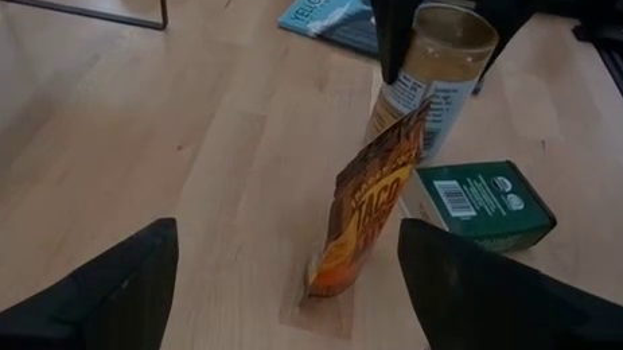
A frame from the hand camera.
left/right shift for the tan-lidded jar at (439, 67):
Right: 10.8 cm.
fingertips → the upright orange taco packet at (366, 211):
11.4 cm.
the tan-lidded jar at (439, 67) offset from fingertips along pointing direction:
18.1 cm.
